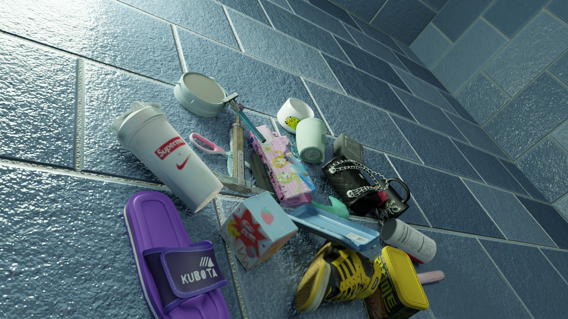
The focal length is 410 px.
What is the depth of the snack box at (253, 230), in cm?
72.9
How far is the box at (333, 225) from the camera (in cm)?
80.2
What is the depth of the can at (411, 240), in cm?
103.4
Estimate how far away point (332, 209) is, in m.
0.962
